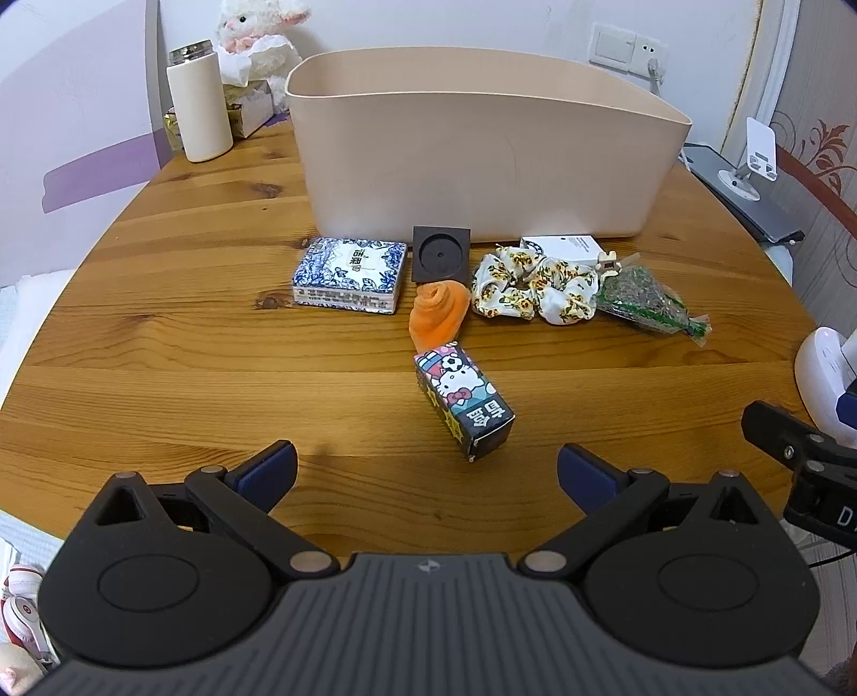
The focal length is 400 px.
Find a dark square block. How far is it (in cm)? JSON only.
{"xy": [441, 252], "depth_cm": 22.1}
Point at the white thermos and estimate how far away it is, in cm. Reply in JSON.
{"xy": [199, 101], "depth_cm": 33.2}
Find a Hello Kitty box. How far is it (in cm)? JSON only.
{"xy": [464, 406], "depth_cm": 16.8}
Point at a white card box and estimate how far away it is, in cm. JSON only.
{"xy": [563, 248], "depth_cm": 25.9}
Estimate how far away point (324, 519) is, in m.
0.155
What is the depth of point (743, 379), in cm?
21.0
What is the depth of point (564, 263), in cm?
23.3
